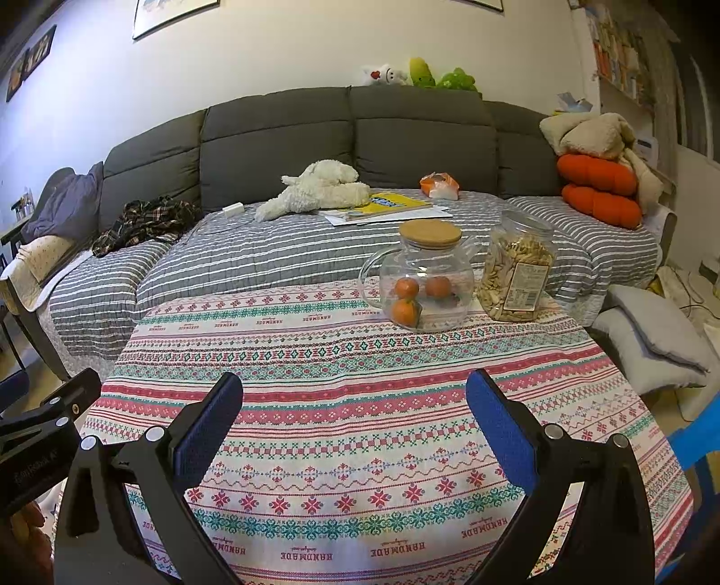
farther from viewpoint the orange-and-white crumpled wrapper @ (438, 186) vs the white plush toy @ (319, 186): The orange-and-white crumpled wrapper
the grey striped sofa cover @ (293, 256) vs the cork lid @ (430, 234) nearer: The cork lid
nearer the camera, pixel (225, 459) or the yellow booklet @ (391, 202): Pixel (225, 459)
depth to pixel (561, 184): 87 cm
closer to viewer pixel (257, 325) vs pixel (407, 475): Pixel (407, 475)
